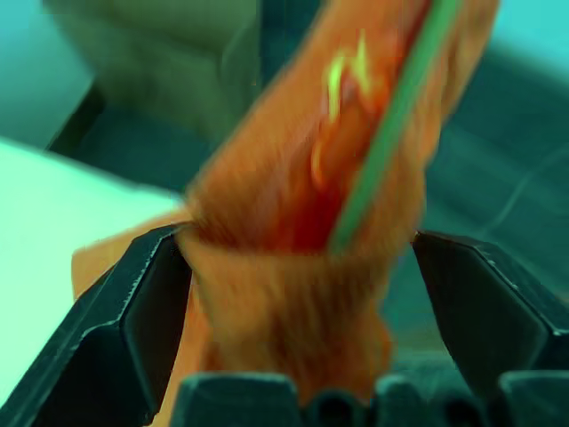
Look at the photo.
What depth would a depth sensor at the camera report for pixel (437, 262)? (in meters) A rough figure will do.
0.09
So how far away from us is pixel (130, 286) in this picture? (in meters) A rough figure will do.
0.07
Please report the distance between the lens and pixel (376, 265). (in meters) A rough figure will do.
0.08
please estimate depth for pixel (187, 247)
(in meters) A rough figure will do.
0.08
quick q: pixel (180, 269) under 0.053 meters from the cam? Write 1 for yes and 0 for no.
0
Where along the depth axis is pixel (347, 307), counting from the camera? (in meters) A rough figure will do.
0.08
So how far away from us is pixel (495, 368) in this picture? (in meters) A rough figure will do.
0.07
